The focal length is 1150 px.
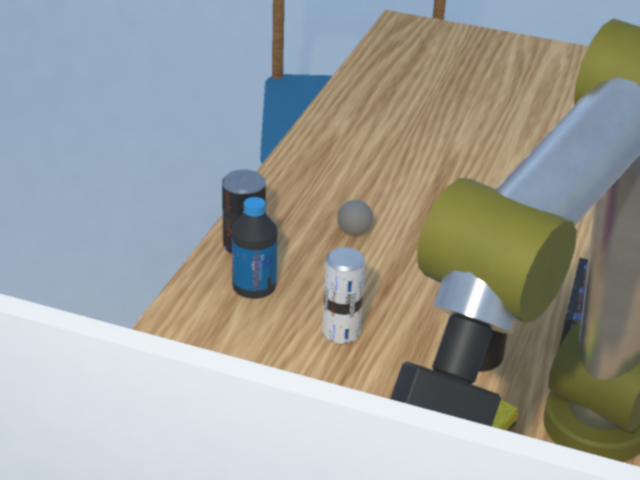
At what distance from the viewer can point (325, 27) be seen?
4.17m

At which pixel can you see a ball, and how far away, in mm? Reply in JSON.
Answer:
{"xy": [355, 217], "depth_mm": 1791}

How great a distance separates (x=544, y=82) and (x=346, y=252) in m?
0.90

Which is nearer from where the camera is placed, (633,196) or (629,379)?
(633,196)

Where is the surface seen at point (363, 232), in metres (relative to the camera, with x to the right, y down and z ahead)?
(0.068, -0.012, 1.810)

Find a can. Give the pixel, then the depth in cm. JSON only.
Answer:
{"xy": [343, 295], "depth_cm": 155.5}

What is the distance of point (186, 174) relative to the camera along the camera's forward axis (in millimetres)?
3313

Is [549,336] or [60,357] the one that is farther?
[549,336]

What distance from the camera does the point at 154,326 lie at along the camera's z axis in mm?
1627

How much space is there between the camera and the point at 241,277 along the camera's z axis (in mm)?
1671

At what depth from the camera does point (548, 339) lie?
1.64 meters

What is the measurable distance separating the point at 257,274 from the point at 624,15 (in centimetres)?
309.3

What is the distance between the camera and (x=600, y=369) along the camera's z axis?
4.523 feet

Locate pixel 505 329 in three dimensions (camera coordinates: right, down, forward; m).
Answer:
(0.167, 0.080, 1.037)

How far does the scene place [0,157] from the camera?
3.35 m

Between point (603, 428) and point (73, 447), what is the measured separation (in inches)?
28.00

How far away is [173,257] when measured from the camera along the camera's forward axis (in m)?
2.98

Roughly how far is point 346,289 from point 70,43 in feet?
8.86

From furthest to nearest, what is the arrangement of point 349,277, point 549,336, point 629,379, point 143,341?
point 549,336, point 349,277, point 629,379, point 143,341
